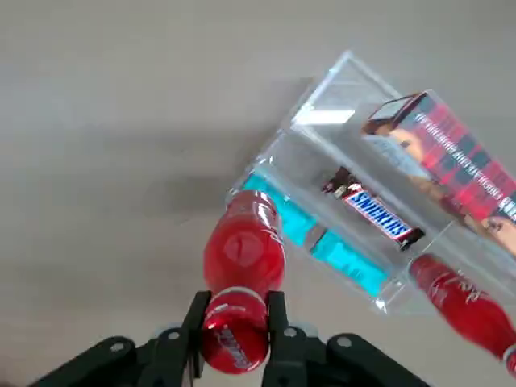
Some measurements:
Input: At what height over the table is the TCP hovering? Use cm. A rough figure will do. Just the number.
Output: 34
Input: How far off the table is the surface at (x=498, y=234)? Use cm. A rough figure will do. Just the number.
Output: 24
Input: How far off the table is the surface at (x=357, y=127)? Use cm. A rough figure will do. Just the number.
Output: 16
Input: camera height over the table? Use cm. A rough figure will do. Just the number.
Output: 47
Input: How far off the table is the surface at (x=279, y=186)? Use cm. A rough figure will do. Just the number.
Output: 2
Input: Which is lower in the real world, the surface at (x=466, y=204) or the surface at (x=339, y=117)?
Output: surface at (x=339, y=117)
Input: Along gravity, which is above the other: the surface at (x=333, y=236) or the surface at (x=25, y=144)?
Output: surface at (x=333, y=236)
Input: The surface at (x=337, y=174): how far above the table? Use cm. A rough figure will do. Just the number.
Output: 9
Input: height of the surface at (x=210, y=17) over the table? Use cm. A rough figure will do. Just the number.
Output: 0
